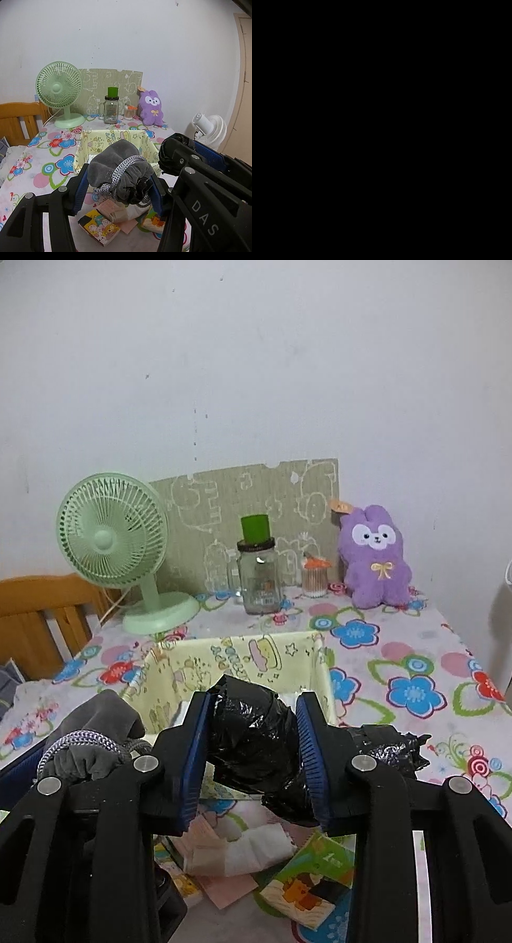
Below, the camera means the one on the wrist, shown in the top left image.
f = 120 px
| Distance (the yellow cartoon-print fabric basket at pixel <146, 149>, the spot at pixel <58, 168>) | 0.274 m |
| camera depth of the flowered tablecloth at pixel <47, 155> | 0.348 m |
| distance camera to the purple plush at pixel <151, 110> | 0.641 m |
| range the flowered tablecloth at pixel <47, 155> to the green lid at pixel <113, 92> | 0.405 m |
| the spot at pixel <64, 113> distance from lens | 0.569 m |
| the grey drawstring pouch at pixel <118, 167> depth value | 0.083 m |
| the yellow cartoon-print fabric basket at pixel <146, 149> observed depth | 0.335 m |
